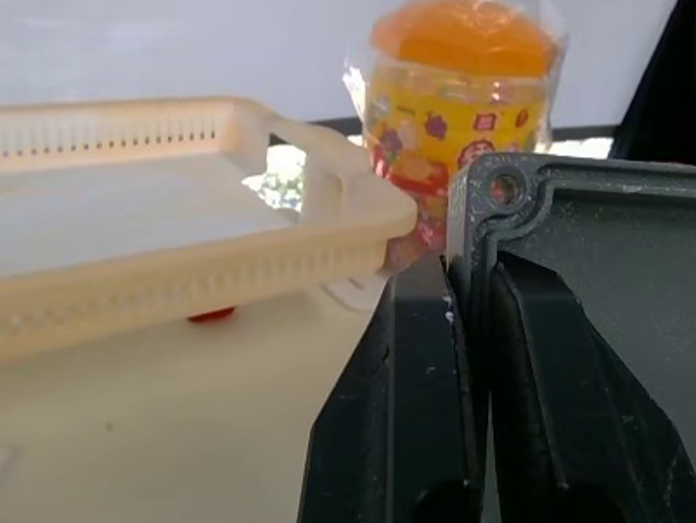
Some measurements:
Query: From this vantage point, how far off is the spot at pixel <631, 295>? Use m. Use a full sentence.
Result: The depth of the spot at pixel <631, 295> is 0.105 m.
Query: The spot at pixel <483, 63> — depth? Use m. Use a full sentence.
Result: Looking through the camera, the spot at pixel <483, 63> is about 0.478 m away.
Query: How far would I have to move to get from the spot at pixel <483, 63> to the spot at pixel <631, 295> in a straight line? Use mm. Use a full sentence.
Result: A string stretched from the spot at pixel <483, 63> to the spot at pixel <631, 295> would measure 405 mm.
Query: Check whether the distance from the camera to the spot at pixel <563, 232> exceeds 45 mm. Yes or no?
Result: Yes.
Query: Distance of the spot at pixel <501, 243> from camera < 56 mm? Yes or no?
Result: No.
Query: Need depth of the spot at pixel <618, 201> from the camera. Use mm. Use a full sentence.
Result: From the viewpoint of this photo, the spot at pixel <618, 201> is 101 mm away.
